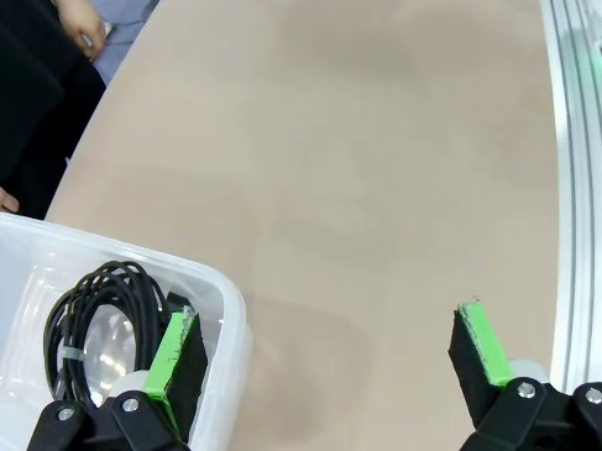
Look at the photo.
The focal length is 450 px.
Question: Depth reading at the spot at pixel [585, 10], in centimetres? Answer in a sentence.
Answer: The spot at pixel [585, 10] is at a depth of 69.4 cm.

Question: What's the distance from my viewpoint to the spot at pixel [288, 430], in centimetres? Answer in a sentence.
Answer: The spot at pixel [288, 430] appears at a camera distance of 37.6 cm.

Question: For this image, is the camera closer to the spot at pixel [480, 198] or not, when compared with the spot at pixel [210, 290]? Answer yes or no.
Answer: no

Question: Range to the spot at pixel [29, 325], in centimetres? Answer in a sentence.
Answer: Judging by eye, the spot at pixel [29, 325] is 45.8 cm from the camera.

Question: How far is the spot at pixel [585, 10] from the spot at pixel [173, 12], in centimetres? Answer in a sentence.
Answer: The estimated distance from the spot at pixel [173, 12] to the spot at pixel [585, 10] is 77.8 cm.

